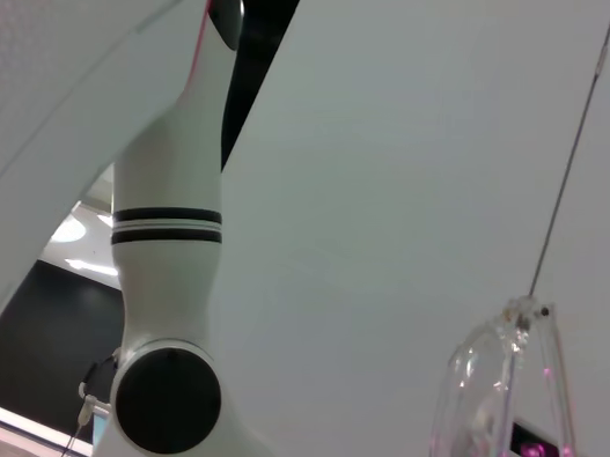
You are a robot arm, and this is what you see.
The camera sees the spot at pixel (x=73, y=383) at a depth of 494.8 centimeters.
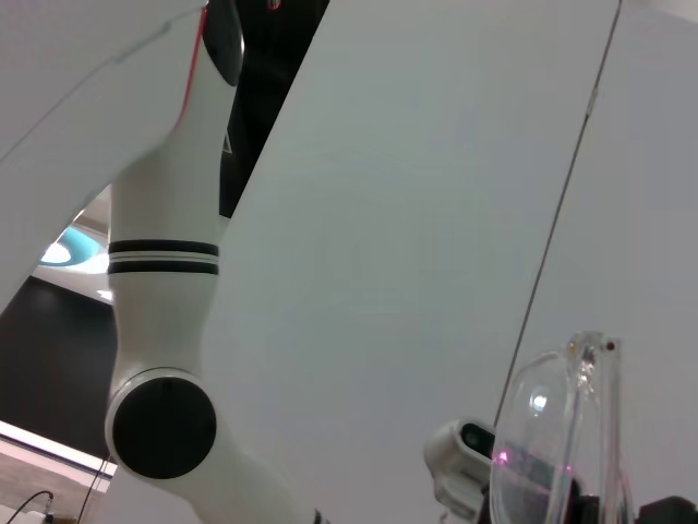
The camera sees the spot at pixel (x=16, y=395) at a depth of 488.3 centimeters.
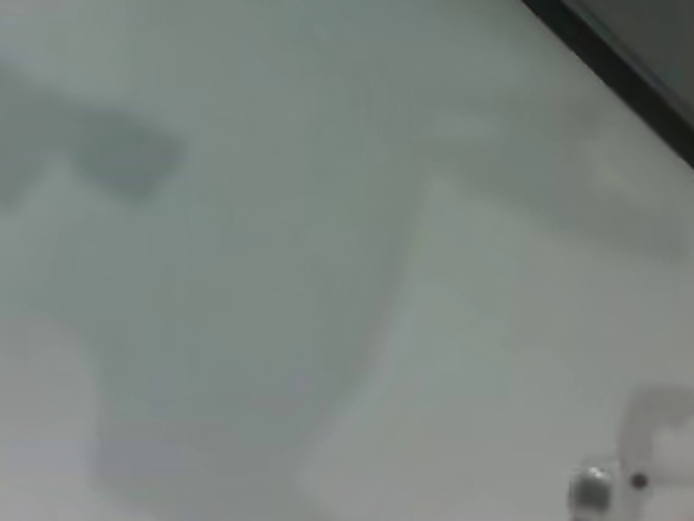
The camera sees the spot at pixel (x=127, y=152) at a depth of 27.3 centimeters.
